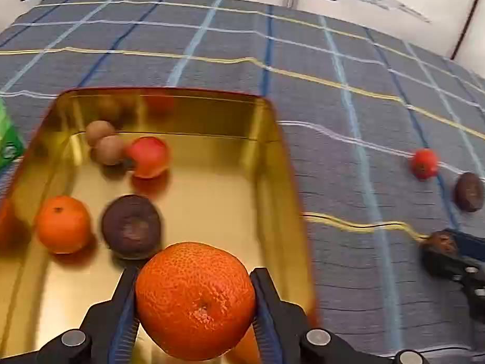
- true width of the red fruit located at column 149, row 155: 29 mm.
- camera depth of the red fruit located at column 149, row 155: 231 mm.
